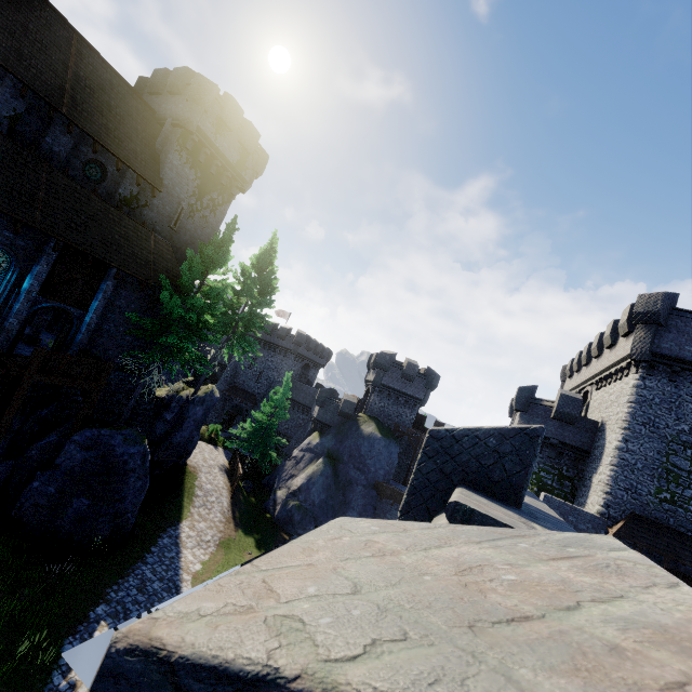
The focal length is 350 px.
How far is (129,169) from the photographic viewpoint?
2109cm

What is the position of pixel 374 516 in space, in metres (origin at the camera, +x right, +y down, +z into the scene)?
(2.45, 14.57, 29.61)

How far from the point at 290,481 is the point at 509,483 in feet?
98.6

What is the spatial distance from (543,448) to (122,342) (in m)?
28.7

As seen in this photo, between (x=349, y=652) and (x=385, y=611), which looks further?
(x=385, y=611)

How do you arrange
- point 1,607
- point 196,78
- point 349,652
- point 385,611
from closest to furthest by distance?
point 349,652 < point 385,611 < point 1,607 < point 196,78

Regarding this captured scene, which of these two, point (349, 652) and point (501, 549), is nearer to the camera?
point (349, 652)

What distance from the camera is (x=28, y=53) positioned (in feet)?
54.1

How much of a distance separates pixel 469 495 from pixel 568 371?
38.1 m

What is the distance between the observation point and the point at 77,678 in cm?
1163

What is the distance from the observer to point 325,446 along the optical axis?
32656 millimetres

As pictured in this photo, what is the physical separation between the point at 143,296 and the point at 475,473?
22.5m

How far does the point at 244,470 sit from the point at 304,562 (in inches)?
1485

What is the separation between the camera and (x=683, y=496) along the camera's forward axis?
17.3 m

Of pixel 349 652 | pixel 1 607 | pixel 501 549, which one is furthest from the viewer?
pixel 1 607

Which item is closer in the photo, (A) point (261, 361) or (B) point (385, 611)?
(B) point (385, 611)

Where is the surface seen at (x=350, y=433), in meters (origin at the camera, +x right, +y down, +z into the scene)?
(0.47, 8.36, 33.25)

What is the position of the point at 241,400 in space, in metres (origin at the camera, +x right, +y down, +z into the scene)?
(-14.93, 7.81, 49.50)

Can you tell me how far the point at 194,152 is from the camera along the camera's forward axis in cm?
2455

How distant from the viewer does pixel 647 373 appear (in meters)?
19.0

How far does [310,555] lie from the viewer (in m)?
1.26

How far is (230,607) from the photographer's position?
2.81 ft

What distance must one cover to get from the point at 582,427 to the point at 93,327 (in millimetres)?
30616
